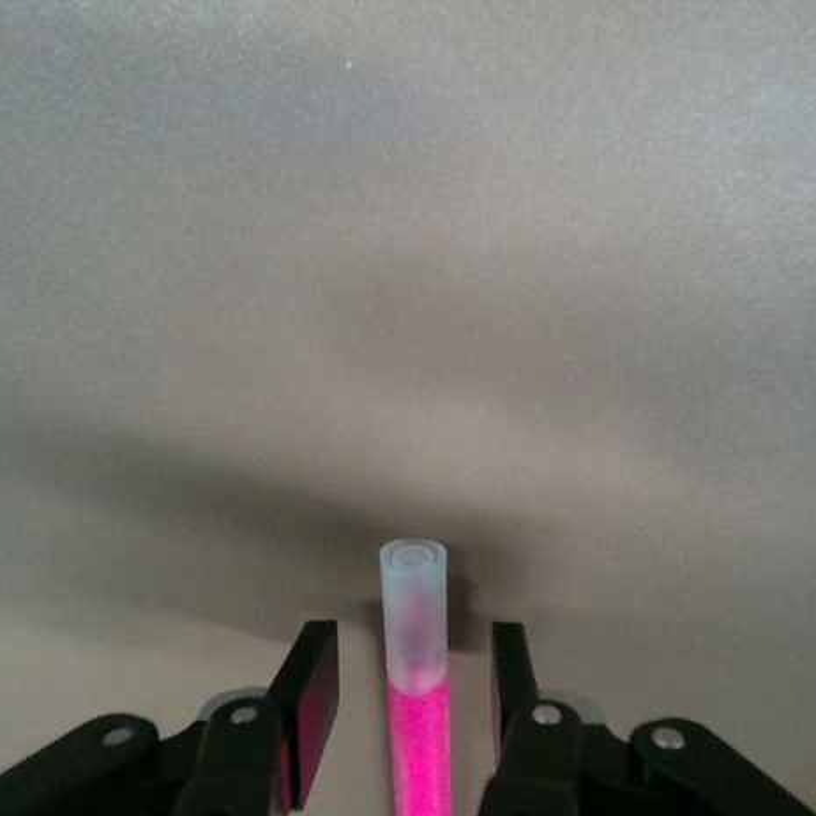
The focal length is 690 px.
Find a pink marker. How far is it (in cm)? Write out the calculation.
Pixel: (417, 707)
Endpoints: (388, 694), (449, 692)
Size in the image = √((449 - 388)² + (694 - 692)²) = 61 px
True size ≈ 1.5 cm
Distance = focal length × true size / size in the image = 690 × 1.5 / 61 = 17.0 cm
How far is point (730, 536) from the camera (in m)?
0.156
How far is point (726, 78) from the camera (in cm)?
12.0
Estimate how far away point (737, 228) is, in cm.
13.0
